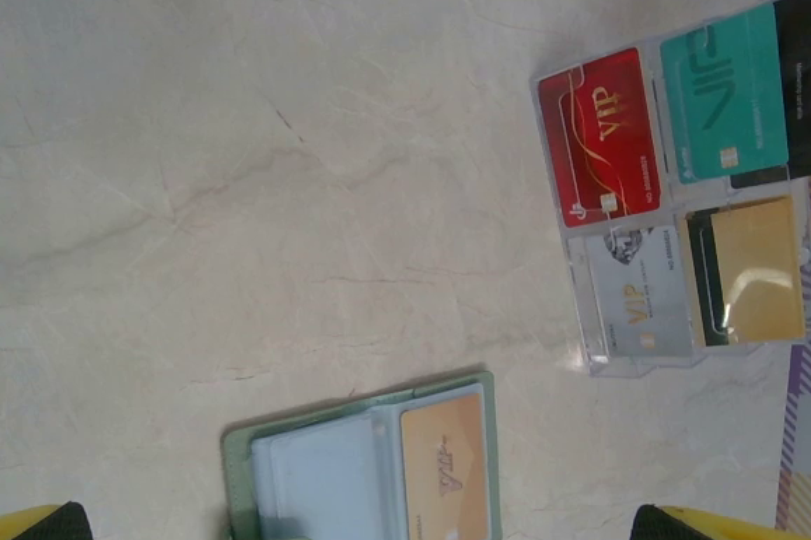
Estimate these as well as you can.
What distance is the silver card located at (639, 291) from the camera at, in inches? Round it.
It's about 14 inches away.

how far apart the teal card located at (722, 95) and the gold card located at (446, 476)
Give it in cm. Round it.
It comes to 27 centimetres.

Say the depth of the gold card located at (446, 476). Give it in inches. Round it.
It's about 12 inches away.

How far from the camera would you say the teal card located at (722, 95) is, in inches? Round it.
I'd say 12 inches.

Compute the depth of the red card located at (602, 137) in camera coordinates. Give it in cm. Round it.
The red card located at (602, 137) sits about 32 centimetres away.

